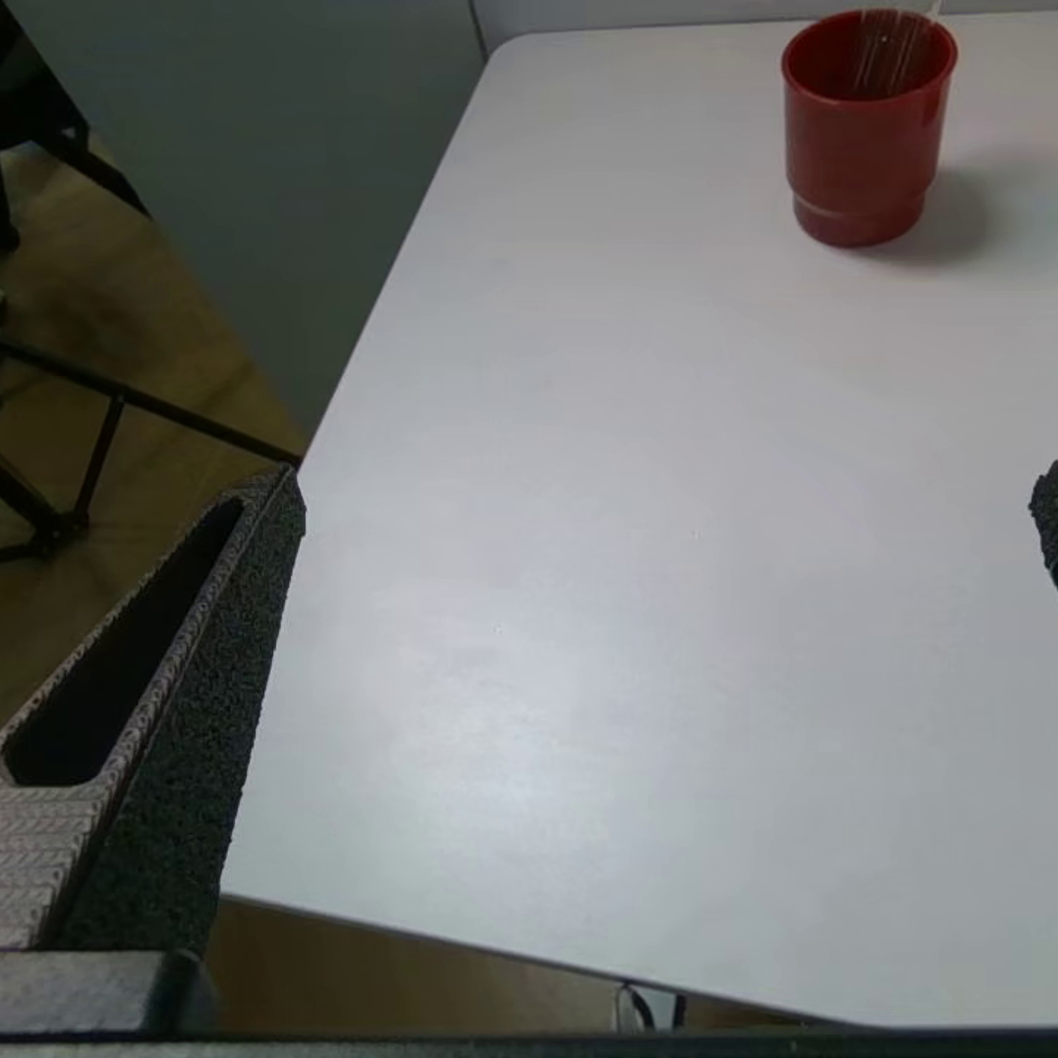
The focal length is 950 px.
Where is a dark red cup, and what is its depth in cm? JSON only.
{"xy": [860, 127], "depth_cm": 43.6}
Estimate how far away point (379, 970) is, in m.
1.096
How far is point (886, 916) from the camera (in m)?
0.330
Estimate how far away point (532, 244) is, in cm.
55.6
